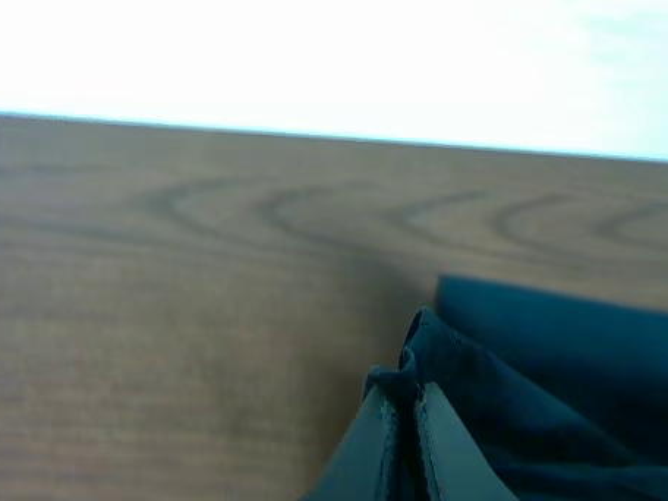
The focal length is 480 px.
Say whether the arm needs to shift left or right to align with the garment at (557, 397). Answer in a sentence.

Relative to my fingers, the garment is on my right.

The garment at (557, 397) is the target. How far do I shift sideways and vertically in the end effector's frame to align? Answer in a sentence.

The sideways and vertical offset from the gripper's axis to the garment at (557, 397) is 10.5cm to the right and 17.3cm down.

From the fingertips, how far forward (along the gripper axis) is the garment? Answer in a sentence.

To be level with the garment, the gripper must still advance 17.7cm.

